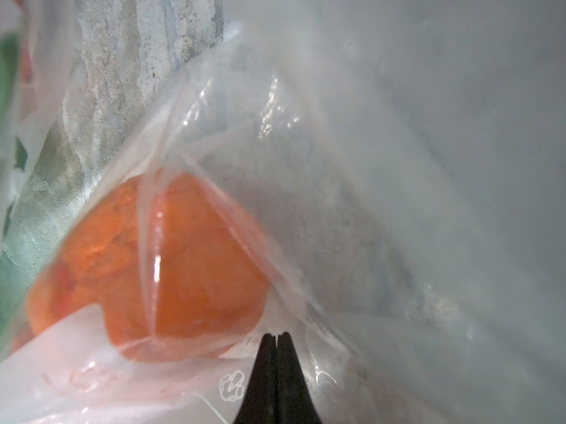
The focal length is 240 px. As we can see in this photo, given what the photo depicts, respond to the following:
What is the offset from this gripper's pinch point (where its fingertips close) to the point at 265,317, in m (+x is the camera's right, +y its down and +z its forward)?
(-0.005, 0.000, 0.024)

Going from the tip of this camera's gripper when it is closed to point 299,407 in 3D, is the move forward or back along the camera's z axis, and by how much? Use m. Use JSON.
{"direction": "back", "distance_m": 0.034}

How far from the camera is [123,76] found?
12.9cm

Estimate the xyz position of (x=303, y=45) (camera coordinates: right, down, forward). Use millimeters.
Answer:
(8, -65, 99)

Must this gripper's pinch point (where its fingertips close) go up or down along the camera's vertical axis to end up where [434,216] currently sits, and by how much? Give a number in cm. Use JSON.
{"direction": "up", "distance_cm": 4.8}

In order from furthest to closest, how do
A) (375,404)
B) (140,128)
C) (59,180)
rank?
1. (59,180)
2. (140,128)
3. (375,404)

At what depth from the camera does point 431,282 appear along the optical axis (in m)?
0.096

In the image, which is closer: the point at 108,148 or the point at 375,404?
the point at 375,404

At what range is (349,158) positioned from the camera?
0.325 ft

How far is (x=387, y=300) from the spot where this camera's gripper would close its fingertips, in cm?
5.0

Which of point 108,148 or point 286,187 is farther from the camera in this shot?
point 108,148

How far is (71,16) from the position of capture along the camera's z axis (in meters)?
0.136

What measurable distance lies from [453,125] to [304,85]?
5.7 centimetres

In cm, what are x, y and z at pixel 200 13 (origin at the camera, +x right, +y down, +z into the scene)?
(-4.0, -8.9, 11.2)

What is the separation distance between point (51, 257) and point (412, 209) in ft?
0.754

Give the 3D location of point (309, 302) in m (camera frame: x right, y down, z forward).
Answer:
(0.012, 0.039, 0.111)

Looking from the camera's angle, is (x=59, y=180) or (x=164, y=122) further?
(x=59, y=180)

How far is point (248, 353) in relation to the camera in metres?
0.125

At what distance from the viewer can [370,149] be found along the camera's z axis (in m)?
0.096

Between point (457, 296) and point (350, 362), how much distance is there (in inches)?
2.01

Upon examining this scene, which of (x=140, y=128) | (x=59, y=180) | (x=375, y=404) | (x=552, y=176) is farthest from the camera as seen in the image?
(x=59, y=180)

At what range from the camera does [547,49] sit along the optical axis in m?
0.079

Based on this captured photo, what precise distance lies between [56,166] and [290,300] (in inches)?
6.89

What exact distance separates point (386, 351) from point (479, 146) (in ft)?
0.269

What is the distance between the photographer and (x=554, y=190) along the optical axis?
0.270ft

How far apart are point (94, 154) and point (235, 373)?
147 mm

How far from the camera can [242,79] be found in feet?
0.356
